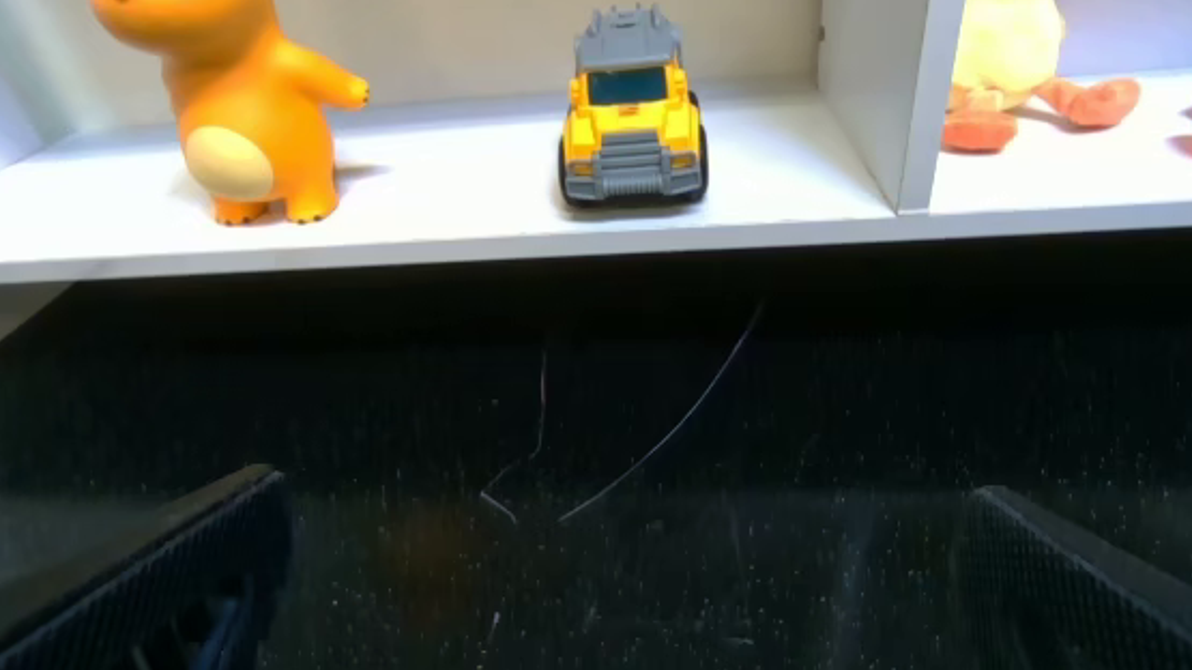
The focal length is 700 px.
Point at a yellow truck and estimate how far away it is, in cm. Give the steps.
Position in the image: (634, 114)
Edge pixels: (568, 109), (697, 102)
Span in the image = sqrt((697 - 568)^2 + (109 - 102)^2) = 129 px
Real span ≈ 5.3 cm
Distance from the camera = focal length * real span / span in the image = 700 * 5.3 / 129 = 28.8 cm
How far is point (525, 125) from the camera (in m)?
0.41
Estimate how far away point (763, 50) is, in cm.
44.2
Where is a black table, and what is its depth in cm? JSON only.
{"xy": [623, 479], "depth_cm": 30.0}
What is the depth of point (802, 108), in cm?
39.3
